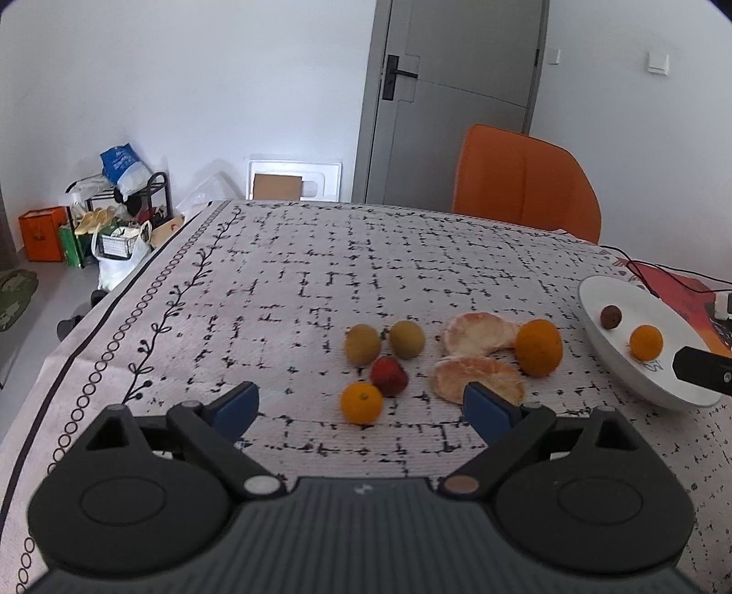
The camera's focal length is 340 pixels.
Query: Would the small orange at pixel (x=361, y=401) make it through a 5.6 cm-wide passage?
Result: yes
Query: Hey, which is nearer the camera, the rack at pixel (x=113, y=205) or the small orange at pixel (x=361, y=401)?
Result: The small orange, by the look of it.
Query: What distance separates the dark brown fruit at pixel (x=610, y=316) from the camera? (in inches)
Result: 11.1 in.
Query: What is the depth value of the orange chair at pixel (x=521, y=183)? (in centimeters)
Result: It's about 74.7 cm away.
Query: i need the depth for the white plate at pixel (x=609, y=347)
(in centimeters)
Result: Estimated at 22.0 cm.
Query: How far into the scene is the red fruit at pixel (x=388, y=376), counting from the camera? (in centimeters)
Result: I'd estimate 20.2 cm.
